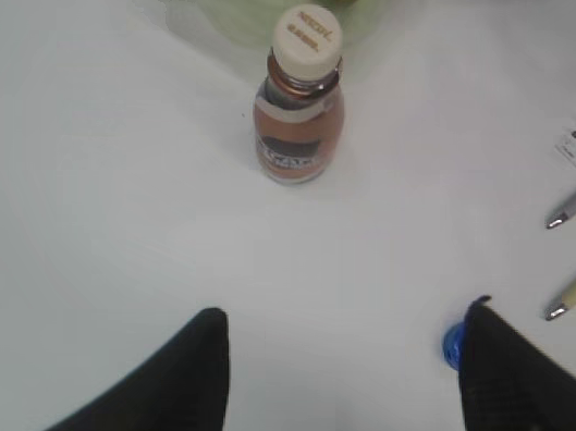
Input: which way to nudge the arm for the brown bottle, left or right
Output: left
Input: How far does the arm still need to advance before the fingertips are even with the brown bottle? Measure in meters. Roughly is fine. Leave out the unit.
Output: 0.18
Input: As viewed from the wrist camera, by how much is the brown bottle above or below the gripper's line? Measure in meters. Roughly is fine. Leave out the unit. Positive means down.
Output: -0.02
